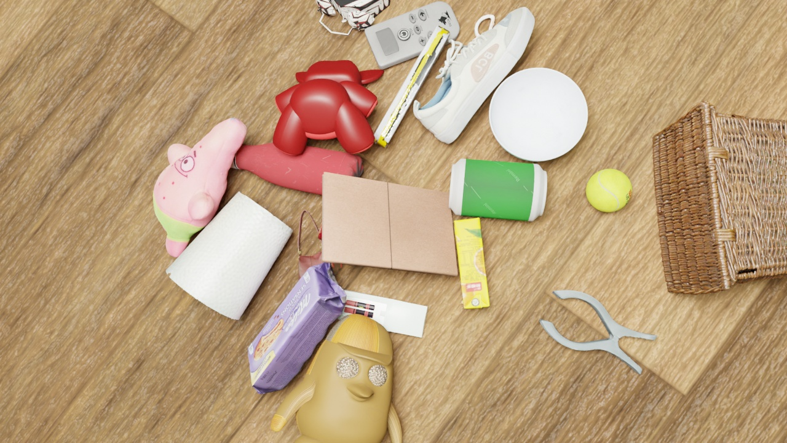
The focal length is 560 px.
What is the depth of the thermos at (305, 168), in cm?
91.2
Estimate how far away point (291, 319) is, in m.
0.819
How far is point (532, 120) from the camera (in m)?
0.839
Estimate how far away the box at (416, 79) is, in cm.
90.1
